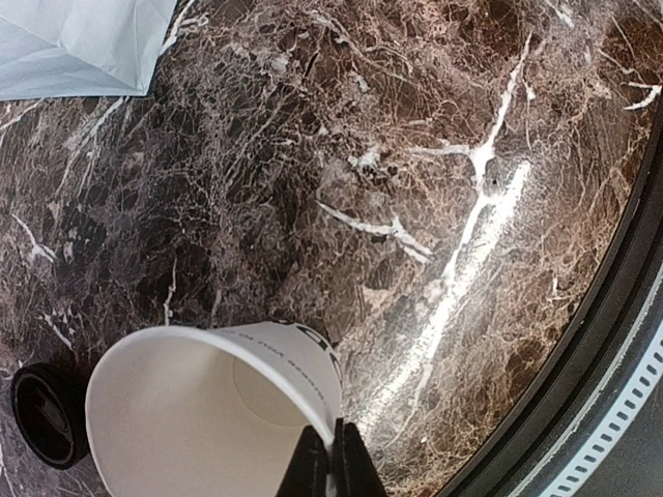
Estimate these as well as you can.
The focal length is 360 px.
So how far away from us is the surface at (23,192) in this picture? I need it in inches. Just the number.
8.7
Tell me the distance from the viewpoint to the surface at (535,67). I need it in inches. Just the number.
7.1
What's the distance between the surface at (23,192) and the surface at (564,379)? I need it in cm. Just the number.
44.1
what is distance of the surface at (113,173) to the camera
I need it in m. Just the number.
0.211
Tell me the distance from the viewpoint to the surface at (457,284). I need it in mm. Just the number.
198
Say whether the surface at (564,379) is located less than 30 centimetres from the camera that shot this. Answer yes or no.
yes
